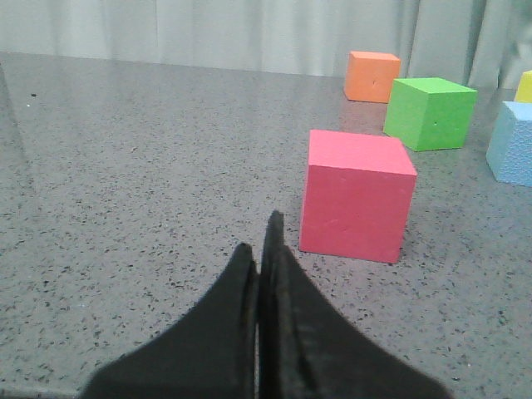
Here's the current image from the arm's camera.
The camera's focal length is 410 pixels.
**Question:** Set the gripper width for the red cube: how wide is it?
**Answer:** approx. 0.060 m

